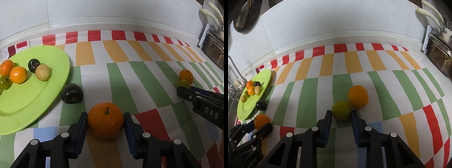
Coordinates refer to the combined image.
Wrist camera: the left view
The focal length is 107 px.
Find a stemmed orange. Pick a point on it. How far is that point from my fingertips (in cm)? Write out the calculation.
Where the fingertips would meet: pixel (105, 115), depth ≈ 13.1 cm
Stemmed orange: pixel (106, 123), depth ≈ 9.2 cm
Forward = object depth − fingertip depth = 9.2 − 13.1 = -3.9 cm
Right of the fingertips ≈ 0.1 cm
Down from the fingertips ≈ -0.3 cm
Total distance = √(forward² + right² + down²) = √((-3.9)² + 0.1² + (-0.3)²) = 3.9 cm
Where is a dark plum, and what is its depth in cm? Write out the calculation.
Pixel: (72, 93)
Edge pixels: (72, 83), (72, 104)
Apparent span = 104 − 83 = 21 px
True span ≈ 2.7 cm
Distance = focal length × true span ÷ apparent span = 107 × 2.7 ÷ 21 = 13.8 cm
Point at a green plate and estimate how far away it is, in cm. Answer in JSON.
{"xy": [20, 109], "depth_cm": 12.0}
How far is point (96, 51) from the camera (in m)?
0.234
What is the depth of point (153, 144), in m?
0.062
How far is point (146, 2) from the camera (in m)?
0.243
